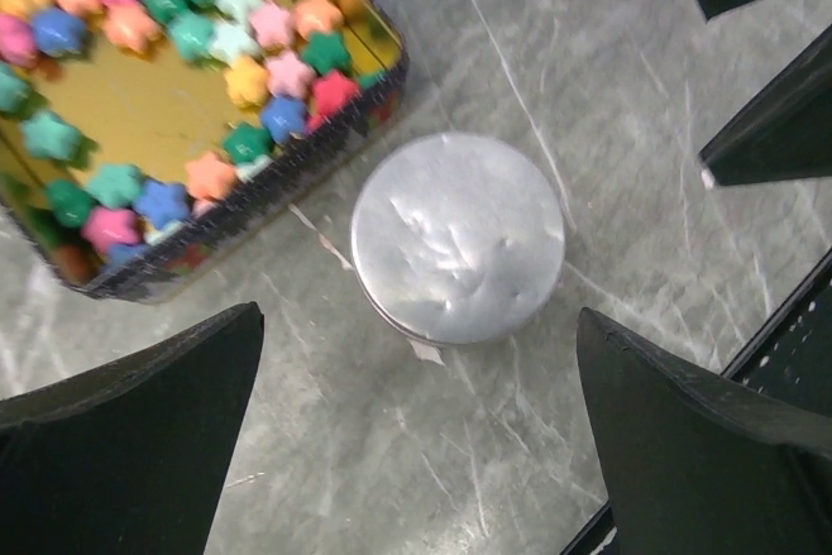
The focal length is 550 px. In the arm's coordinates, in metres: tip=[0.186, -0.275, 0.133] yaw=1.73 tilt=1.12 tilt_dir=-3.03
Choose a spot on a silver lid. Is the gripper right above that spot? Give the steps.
Silver lid: at (458, 223)
Going straight down, the gripper lands at: (410, 334)
Gap right in the picture: about 0.018 m
Gap up in the picture: about 0.042 m
Picture right, in the arm's axes = (cos(yaw), sin(yaw)) = (cos(1.73), sin(1.73)) = (-0.159, 0.987)
Picture up, in the arm's axes = (-sin(yaw), cos(yaw)) = (-0.987, -0.159)
Move = gap right * picture right + gap up * picture up = 0.018 * (-0.159, 0.987) + 0.042 * (-0.987, -0.159) = (-0.044, 0.011) m
New position = tip + move = (0.186, -0.275) + (-0.044, 0.011) = (0.142, -0.264) m
Length of the move = sqrt((-0.044)^2 + 0.011^2) = 0.045 m
Lined up (within 0.02 m)? 0.045 >= 0.02, so no
